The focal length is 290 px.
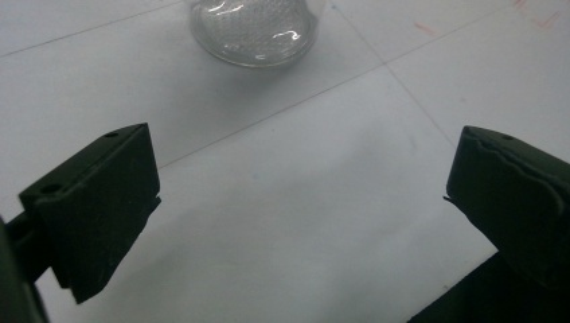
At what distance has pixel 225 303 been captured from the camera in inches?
4.29

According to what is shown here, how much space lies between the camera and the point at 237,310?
108 mm

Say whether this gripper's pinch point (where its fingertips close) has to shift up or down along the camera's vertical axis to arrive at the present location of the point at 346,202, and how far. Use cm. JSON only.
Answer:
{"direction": "down", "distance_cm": 2.3}

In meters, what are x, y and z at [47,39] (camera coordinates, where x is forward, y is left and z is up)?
(0.149, 0.123, 0.063)

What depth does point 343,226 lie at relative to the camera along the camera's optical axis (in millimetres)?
125

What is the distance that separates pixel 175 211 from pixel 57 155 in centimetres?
5.9

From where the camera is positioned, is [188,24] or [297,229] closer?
[297,229]

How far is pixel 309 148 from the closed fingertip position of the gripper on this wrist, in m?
0.031

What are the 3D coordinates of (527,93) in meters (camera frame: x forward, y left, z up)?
(0.165, -0.138, 0.039)

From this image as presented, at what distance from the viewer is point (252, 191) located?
12.7 centimetres

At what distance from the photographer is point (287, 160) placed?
135mm

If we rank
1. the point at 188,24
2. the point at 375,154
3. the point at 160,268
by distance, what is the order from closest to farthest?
the point at 160,268
the point at 375,154
the point at 188,24

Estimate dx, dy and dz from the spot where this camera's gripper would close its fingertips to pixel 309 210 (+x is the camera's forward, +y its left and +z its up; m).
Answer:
(0.019, -0.006, -0.026)

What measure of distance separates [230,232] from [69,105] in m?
0.097

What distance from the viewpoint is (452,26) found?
7.08 inches

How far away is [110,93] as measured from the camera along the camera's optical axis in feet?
0.461

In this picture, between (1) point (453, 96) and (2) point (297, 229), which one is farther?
(1) point (453, 96)

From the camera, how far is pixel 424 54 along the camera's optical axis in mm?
169

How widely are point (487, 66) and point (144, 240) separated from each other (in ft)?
0.663

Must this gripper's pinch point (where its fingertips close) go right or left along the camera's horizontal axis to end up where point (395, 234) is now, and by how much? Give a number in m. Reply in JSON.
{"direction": "right", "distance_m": 0.043}

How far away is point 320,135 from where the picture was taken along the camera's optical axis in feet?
0.465

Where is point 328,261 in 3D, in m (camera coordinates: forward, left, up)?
(0.119, -0.018, -0.041)

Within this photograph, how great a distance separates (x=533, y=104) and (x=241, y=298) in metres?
0.184

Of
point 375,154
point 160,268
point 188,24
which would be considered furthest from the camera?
point 188,24

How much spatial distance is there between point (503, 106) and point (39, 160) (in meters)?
0.230

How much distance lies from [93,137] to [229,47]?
0.080 metres

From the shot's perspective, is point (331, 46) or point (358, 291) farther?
point (331, 46)
